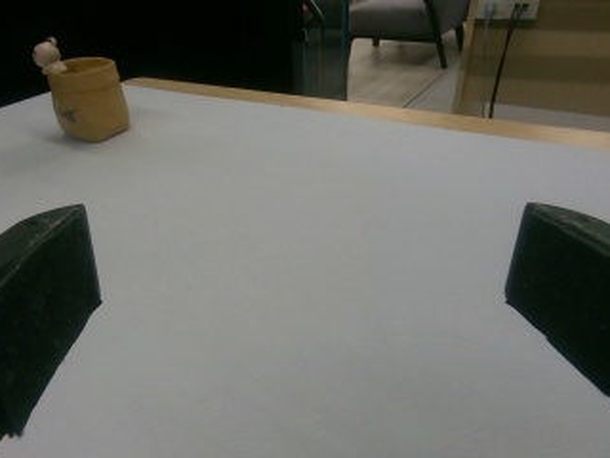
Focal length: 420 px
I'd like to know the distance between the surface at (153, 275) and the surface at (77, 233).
19.3cm.
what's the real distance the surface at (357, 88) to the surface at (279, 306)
291.3cm.
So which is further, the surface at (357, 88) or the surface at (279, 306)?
The surface at (357, 88).
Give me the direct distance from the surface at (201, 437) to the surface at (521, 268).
14.8cm.
